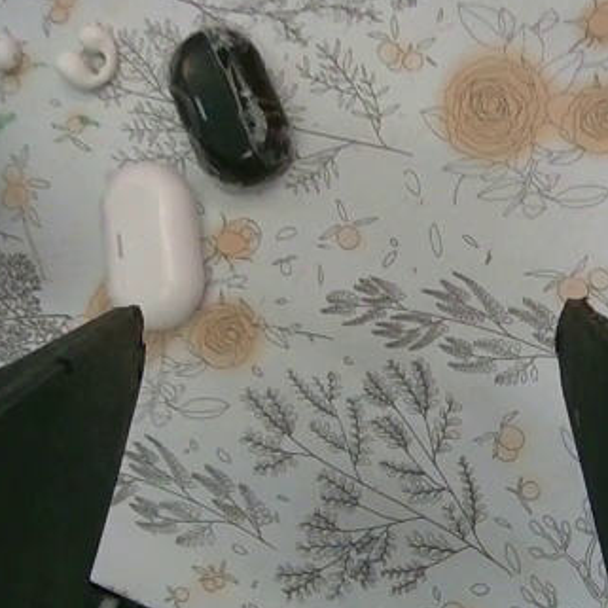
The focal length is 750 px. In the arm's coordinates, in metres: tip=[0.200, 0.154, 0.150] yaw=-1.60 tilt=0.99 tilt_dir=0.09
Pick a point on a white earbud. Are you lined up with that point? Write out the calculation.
White earbud: pixel (97, 40)
Where the gripper would land if it went straight down: (422, 316)
Offset right in the picture ≈ -0.136 m
Offset up in the picture ≈ 0.117 m
Picture right, in the arm's axes = (cos(yaw), sin(yaw)) = (cos(-1.60), sin(-1.60)) = (-0.029, -1.000)
Picture up, in the arm's axes = (-sin(yaw), cos(yaw)) = (1.000, -0.029)
Move = offset right × picture right + offset up × picture up = -0.136 × (-0.029, -1.000) + 0.117 × (1.000, -0.029) = (0.121, 0.133) m
Target = tip + move = (0.200, 0.154) + (0.121, 0.133) = (0.321, 0.287) m
Distance to move = √(0.121² + 0.133²) = 0.180 m
Lined up (within 0.02 m)? 0.180 ≥ 0.02, so no
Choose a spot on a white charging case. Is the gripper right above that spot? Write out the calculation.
White charging case: pixel (152, 224)
Where the gripper would land if it went straight down: (422, 316)
Offset right in the picture ≈ -0.102 m
Offset up in the picture ≈ 0.036 m
Picture right, in the arm's axes = (cos(yaw), sin(yaw)) = (cos(-1.60), sin(-1.60)) = (-0.029, -1.000)
Picture up, in the arm's axes = (-sin(yaw), cos(yaw)) = (1.000, -0.029)
Move = offset right × picture right + offset up × picture up = -0.102 × (-0.029, -1.000) + 0.036 × (1.000, -0.029) = (0.039, 0.101) m
Target = tip + move = (0.200, 0.154) + (0.039, 0.101) = (0.239, 0.255) m
Distance to move = √(0.039² + 0.101²) = 0.108 m
Lined up (within 0.02 m)? 0.108 ≥ 0.02, so no
